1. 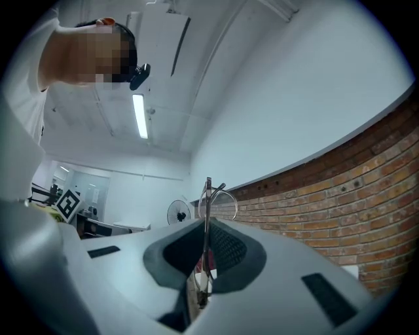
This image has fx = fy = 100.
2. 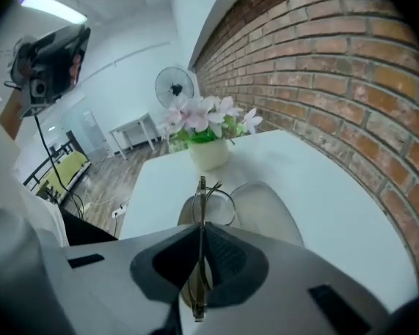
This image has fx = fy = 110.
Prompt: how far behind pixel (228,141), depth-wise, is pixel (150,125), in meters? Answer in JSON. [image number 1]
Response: {"value_m": 0.91}

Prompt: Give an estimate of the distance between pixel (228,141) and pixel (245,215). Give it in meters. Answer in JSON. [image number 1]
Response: {"value_m": 0.91}

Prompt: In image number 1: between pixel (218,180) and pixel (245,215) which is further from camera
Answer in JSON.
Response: {"value": "pixel (218,180)"}

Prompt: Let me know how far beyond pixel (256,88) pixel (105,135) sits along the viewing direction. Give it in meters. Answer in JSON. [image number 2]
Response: {"value_m": 1.59}

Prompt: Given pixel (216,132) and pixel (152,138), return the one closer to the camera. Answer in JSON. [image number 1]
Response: {"value": "pixel (216,132)"}

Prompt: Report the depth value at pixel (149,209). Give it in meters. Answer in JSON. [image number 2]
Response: {"value_m": 0.22}

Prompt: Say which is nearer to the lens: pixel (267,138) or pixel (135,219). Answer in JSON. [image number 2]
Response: {"value": "pixel (135,219)"}

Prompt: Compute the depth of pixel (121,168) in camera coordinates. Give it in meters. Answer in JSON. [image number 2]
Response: {"value_m": 1.84}

